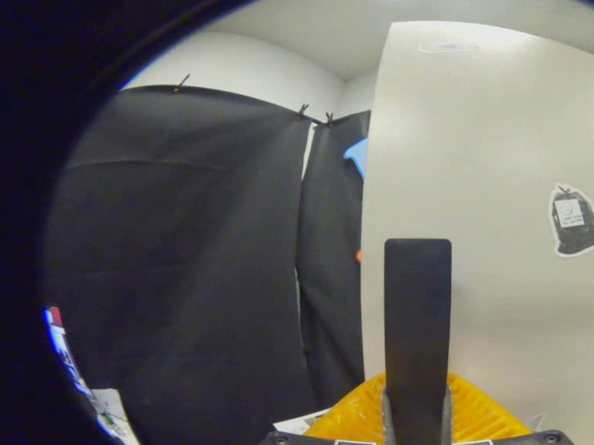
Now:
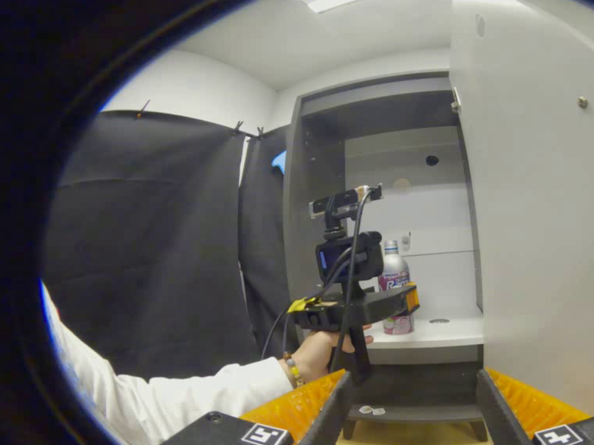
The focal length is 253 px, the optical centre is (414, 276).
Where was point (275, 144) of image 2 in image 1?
[347, 134]
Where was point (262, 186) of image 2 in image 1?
[330, 181]
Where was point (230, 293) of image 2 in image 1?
[280, 307]
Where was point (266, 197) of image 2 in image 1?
[334, 194]
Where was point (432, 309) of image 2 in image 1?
hidden
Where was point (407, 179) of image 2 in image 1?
hidden
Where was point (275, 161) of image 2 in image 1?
[347, 153]
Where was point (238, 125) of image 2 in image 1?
[303, 109]
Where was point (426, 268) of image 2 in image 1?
hidden
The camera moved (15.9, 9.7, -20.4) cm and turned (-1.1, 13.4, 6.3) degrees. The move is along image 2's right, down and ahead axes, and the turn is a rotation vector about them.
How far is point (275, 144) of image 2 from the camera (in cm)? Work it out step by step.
In image 1: (347, 134)
Lens distortion: too large to triangulate
Estimated depth ~ 100.7 cm
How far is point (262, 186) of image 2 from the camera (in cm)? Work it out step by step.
In image 1: (330, 181)
Lens distortion: too large to triangulate
Estimated depth ~ 101.0 cm
